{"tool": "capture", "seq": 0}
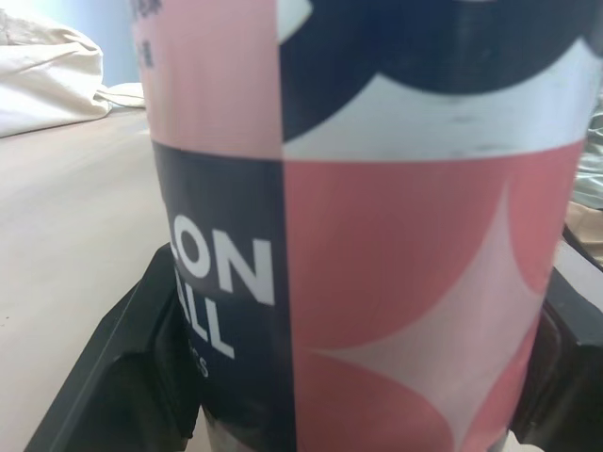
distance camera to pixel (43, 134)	452 mm.
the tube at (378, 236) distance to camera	45 mm.
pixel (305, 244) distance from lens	47 mm.
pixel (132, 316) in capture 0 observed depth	61 mm.
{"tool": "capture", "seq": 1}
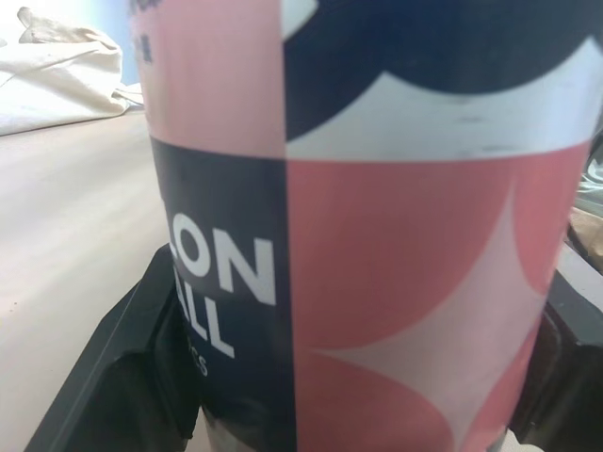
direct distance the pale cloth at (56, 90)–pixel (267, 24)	559 mm.
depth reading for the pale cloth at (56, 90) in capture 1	475 mm.
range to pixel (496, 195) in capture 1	45 mm.
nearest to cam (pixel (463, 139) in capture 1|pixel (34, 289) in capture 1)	Pixel (463, 139) in capture 1.
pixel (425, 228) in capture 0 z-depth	45 mm.
